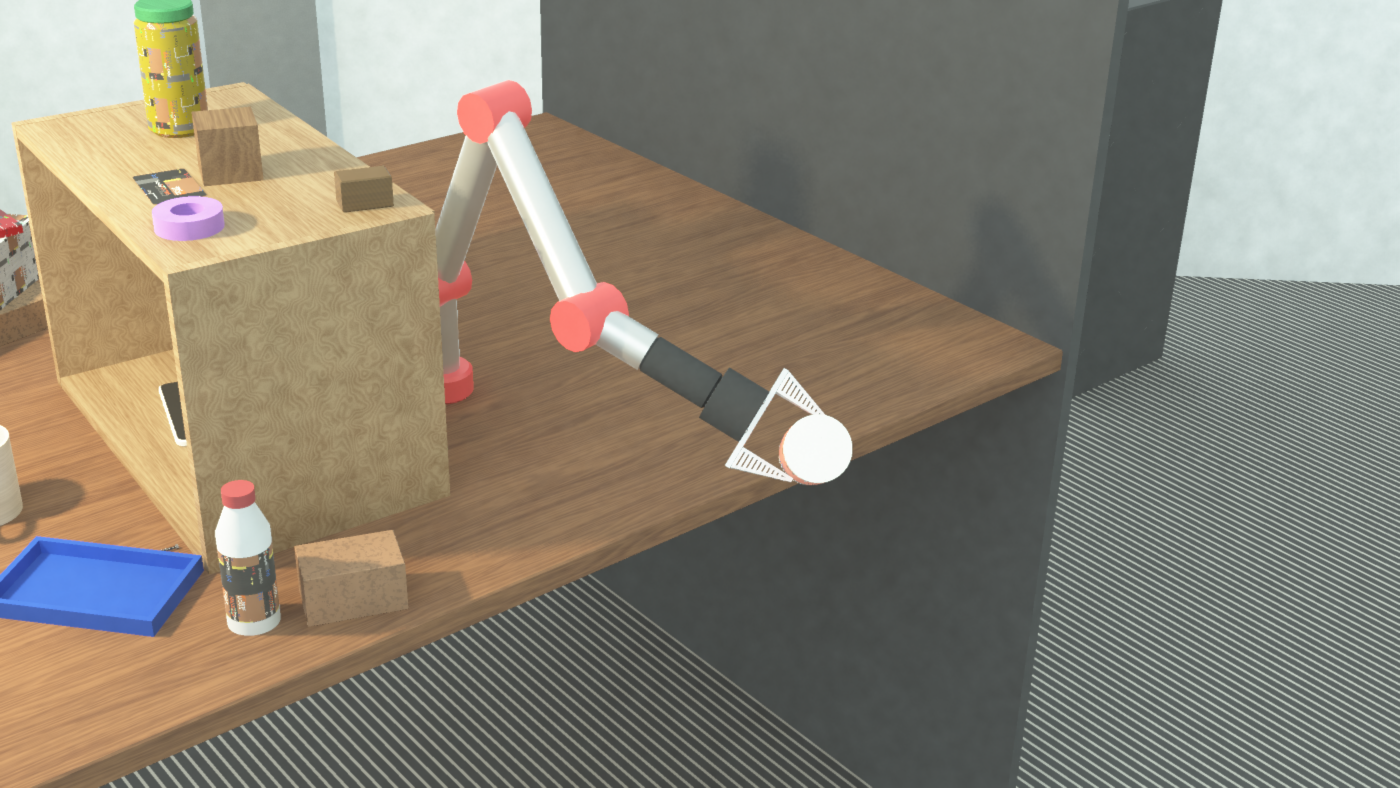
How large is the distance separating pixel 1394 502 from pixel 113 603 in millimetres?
2847

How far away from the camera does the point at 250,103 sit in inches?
77.54

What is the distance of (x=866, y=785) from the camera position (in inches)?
110.23

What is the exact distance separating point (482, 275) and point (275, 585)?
0.820 m

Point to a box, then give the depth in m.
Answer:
(351, 577), 1.622 m

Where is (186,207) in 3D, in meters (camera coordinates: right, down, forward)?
(-0.500, -0.182, 1.652)

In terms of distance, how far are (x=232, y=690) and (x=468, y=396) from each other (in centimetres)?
58.6

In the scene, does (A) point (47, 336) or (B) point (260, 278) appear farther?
(A) point (47, 336)

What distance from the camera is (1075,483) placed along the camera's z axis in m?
3.663

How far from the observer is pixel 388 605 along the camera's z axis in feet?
5.416

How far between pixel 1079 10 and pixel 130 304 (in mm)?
1191

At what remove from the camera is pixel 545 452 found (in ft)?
6.341

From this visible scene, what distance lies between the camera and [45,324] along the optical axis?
7.141 feet

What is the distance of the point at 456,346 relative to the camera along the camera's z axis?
6.615ft

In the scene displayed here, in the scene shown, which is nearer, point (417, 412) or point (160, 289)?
point (417, 412)

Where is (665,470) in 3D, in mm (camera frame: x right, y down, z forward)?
(-39, 86, 1903)

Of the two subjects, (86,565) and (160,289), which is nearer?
(86,565)

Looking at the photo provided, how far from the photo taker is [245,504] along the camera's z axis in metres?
1.563
